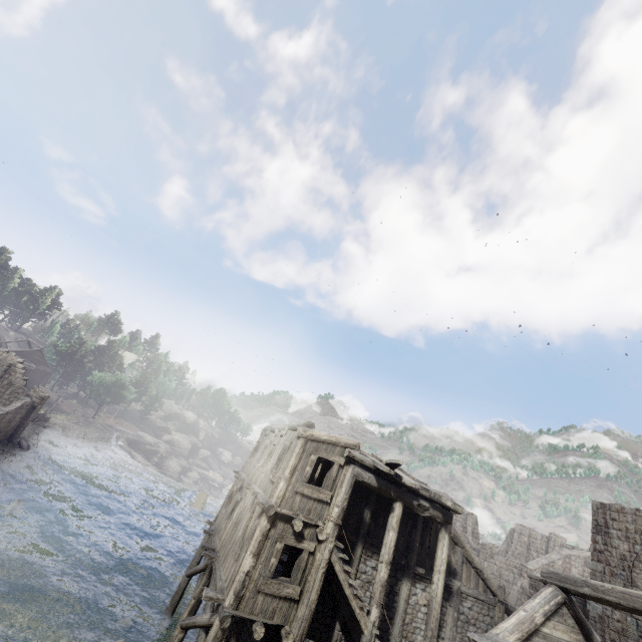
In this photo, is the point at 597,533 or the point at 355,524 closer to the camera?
the point at 355,524

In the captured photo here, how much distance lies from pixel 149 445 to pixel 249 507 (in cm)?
7638

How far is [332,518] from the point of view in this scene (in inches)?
433

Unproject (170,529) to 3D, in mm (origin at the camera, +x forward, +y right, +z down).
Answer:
(30094, -14153, 19514)

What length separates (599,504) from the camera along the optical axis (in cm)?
1723

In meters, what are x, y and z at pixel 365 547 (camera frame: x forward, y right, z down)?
(13.06, 1.82, 9.20)

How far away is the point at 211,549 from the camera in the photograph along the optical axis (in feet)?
44.8

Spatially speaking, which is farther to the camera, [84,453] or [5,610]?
[84,453]

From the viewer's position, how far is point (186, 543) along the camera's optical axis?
28.1 meters

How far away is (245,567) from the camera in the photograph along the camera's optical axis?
32.1 feet

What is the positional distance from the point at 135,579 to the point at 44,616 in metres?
6.60

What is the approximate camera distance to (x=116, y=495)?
33.3 metres

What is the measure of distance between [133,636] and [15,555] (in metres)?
7.87

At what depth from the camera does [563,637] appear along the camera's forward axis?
8.02m

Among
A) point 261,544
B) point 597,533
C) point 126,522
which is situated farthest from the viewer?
point 126,522

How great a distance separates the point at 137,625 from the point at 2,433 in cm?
2390

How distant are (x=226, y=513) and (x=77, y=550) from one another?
1137cm

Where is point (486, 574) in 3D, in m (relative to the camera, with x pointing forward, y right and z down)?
(14.27, 7.34, 11.26)

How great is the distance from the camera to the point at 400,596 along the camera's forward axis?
12914 mm

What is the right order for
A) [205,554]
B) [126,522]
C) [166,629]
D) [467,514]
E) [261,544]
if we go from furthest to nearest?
[467,514] → [126,522] → [166,629] → [205,554] → [261,544]

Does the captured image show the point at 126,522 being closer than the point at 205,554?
No

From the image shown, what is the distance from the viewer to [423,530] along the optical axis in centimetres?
1414

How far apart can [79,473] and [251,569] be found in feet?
114
